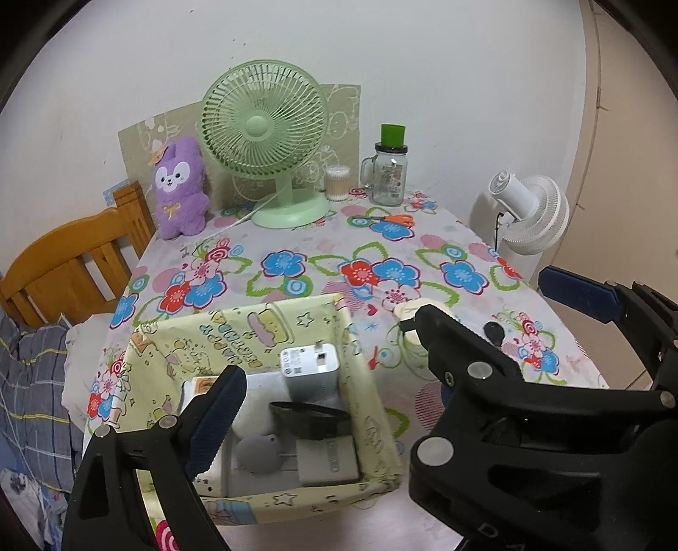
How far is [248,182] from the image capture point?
1.837ft

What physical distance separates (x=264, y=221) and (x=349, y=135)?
12.05 inches

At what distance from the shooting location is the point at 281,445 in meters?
0.197

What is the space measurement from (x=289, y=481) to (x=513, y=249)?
0.854 m

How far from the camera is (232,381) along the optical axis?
9.8cm

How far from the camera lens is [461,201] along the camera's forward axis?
771 millimetres

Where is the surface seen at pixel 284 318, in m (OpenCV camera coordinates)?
(-0.046, 0.018, 0.208)

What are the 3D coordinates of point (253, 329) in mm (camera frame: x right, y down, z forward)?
(-73, 27, 207)

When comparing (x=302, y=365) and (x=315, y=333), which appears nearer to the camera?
(x=302, y=365)

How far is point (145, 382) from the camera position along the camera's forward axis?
0.170m

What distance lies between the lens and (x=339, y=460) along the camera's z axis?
16.9 centimetres

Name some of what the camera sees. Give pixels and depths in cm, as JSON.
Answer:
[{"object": "white plug", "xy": [329, 462], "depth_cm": 16.7}, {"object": "pale yellow fabric storage box", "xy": [237, 335], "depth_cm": 20.9}, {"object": "white power adapter", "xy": [309, 369], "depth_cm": 19.9}]

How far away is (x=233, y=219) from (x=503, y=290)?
1.801 ft

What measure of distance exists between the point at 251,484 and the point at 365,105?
718mm

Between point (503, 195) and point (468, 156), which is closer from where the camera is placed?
point (503, 195)

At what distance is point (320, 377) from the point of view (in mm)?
202

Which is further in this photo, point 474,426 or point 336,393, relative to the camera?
point 336,393

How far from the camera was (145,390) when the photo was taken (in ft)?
0.544
